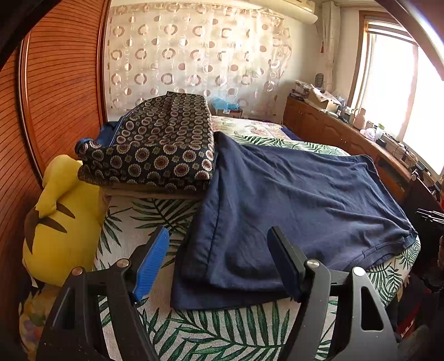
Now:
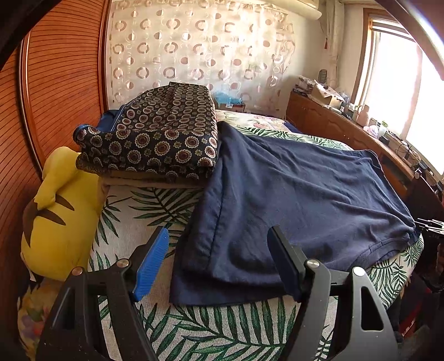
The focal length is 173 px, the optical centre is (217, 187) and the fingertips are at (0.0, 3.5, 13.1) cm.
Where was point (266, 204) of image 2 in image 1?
[261, 213]
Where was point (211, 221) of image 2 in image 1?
[209, 232]
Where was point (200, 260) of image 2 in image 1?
[198, 268]
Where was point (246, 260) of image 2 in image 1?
[242, 268]
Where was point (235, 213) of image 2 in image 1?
[231, 222]
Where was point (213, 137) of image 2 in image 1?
[210, 150]
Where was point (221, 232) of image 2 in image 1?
[218, 242]
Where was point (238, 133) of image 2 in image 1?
[234, 143]
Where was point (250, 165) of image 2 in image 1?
[246, 175]
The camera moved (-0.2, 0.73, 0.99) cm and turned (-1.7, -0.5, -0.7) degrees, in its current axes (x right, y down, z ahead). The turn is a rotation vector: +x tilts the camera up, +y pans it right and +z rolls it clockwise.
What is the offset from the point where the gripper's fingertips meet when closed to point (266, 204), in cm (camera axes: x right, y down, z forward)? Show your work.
In image 1: (261, 213)
Lens distortion: small
Corrected for the turn = (261, 213) rotated by (1.7, 0.5, 0.7) degrees = (262, 208)
Parallax in x = 262 - 266 = -4 px, too small to triangulate
Estimated depth ≈ 20.5 cm
Right of the camera ≈ 6.0 cm
Down from the camera ≈ 2.0 cm
From the fingertips = (right, down, depth) - fingertips = (6.0, 2.0, 20.5) - (0.0, 3.5, 13.1) = (6.0, -1.5, 7.4) cm
Between the fingers? no
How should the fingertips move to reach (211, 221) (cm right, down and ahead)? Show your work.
In image 1: (209, 232)
Lens distortion: small
Corrected for the turn = (209, 232) rotated by (1.7, 0.5, 0.7) degrees = (210, 226)
Parallax in y = 226 - 221 = 5 px, too small to triangulate
Estimated depth ≈ 15.9 cm
Right of the camera = (x - centre x) · depth / focal length = (211 - 217) · 15.9 / 173 = -0.6 cm
Down from the camera = (y - centre y) · depth / focal length = (221 - 187) · 15.9 / 173 = 3.1 cm
From the fingertips = (right, down, depth) - fingertips = (-0.6, 3.1, 15.9) - (0.0, 3.5, 13.1) = (-0.6, -0.4, 2.8) cm
Between the fingers? no
